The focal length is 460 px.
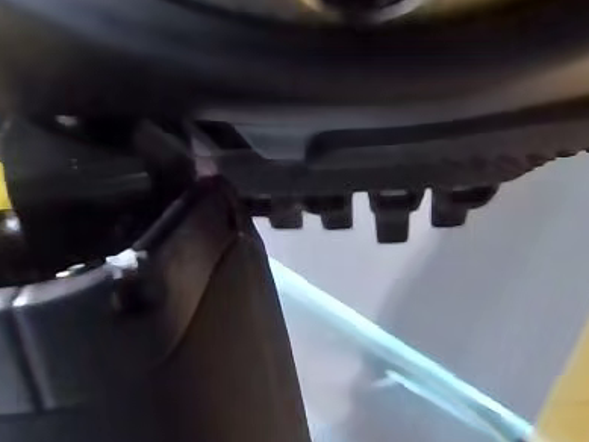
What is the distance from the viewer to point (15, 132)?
6.6 centimetres

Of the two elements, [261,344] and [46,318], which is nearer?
[46,318]

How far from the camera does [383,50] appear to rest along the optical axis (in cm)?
5.8

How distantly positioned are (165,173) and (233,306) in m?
0.02

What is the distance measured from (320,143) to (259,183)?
0.02 m

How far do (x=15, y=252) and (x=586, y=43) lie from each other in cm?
7.9

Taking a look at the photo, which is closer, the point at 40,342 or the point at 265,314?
the point at 40,342

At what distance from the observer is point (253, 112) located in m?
0.07

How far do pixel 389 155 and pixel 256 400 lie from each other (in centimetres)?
4.4

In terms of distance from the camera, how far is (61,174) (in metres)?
0.07

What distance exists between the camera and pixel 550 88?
0.201ft

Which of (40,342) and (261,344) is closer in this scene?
(40,342)

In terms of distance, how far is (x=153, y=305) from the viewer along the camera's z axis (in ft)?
0.17

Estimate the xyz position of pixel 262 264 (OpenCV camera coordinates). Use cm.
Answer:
(-0.5, 0.7, 7.5)

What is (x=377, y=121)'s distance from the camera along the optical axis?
66 mm

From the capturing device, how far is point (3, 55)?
5.9 cm

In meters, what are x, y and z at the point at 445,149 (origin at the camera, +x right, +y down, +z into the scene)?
(0.024, -0.011, 0.073)

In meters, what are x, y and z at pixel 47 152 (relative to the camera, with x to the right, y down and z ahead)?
(-0.034, -0.009, 0.066)

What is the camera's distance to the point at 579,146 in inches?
2.86

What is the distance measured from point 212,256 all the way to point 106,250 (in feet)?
0.05
